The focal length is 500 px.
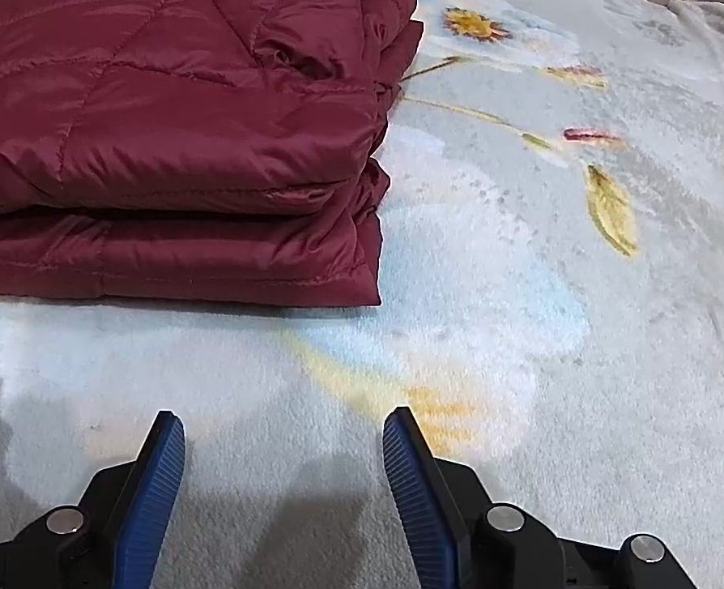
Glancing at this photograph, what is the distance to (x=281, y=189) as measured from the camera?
0.136m

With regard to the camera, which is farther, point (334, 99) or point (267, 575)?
point (334, 99)

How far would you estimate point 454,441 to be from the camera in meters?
0.132

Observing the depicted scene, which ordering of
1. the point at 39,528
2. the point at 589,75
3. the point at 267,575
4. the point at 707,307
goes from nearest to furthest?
1. the point at 39,528
2. the point at 267,575
3. the point at 707,307
4. the point at 589,75

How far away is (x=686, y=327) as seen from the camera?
0.170 metres

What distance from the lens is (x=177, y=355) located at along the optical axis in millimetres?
142

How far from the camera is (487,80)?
30.6 centimetres

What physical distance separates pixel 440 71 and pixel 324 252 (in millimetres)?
223

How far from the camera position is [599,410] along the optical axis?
142 mm

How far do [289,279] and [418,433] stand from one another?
6.2 cm

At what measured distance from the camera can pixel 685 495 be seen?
121mm

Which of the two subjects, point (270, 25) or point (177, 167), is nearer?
point (177, 167)

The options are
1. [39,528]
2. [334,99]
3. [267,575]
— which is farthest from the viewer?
[334,99]

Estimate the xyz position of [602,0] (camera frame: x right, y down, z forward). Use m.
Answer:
(0.273, -0.309, 0.427)

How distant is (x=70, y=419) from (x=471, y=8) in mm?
404

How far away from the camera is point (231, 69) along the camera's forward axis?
0.150 metres

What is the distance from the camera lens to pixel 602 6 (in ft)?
1.360

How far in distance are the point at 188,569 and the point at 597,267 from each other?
182 millimetres

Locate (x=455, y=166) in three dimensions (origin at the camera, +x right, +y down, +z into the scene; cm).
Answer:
(4.7, -6.2, 23.9)

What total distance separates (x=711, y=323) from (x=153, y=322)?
216 mm

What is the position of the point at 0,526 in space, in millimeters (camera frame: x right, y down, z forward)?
(-94, 63, 97)

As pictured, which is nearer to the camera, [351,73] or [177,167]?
[177,167]

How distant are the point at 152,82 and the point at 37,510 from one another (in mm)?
132
